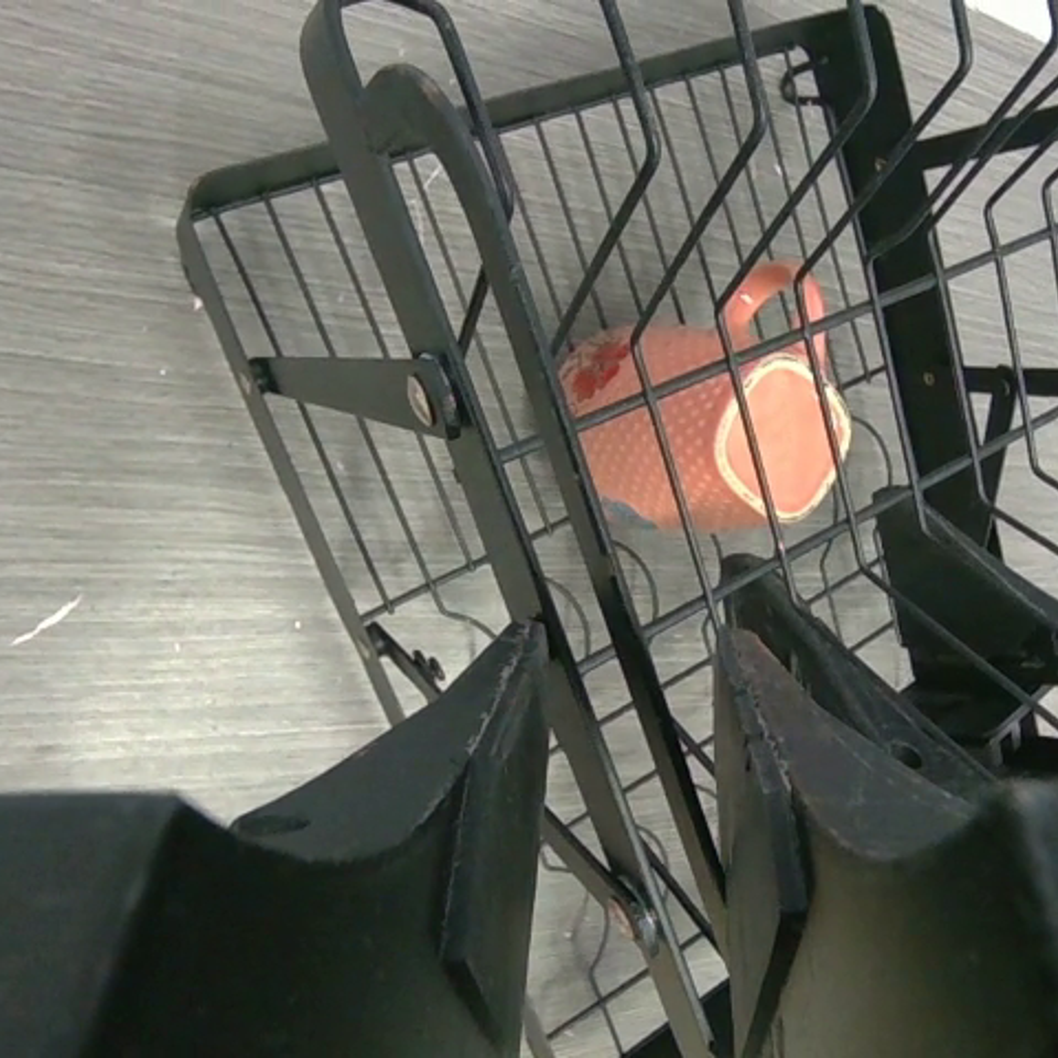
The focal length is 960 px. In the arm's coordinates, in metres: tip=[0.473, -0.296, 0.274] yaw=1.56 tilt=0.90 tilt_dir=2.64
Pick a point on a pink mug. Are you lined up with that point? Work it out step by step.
Pink mug: pixel (704, 428)
Where the gripper would land if lowered vertically: (316, 529)
Error right in the picture ≈ 0.097 m
Error up in the picture ≈ 0.035 m
Picture right, in the arm's axes = (cos(yaw), sin(yaw)) = (cos(1.56), sin(1.56)) = (0.011, 1.000)
Picture up, in the arm's axes = (-sin(yaw), cos(yaw)) = (-1.000, 0.011)
Move = error right × picture right + error up × picture up = 0.097 × (0.011, 1.000) + 0.035 × (-1.000, 0.011) = (-0.034, 0.097) m
Goal = tip + move = (0.473, -0.296) + (-0.034, 0.097) = (0.439, -0.199) m
Distance to move = √((-0.034)² + 0.097²) = 0.103 m
Lined up (within 0.02 m)? 0.103 ≥ 0.02, so no
